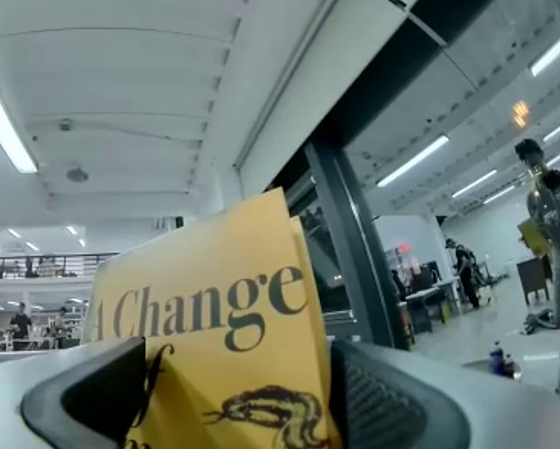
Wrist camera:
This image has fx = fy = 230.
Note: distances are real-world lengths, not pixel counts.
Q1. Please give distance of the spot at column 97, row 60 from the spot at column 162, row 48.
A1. Around 44.0 cm

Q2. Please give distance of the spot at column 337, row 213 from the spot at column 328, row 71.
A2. Around 68.9 cm

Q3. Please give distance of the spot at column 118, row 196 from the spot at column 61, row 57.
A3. Around 184.0 cm

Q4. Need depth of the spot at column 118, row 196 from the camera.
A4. Around 240.1 cm

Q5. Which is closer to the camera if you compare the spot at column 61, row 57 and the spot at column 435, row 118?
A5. The spot at column 61, row 57

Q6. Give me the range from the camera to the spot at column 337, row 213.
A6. Around 109.9 cm

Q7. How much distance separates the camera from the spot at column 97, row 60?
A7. Around 99.7 cm

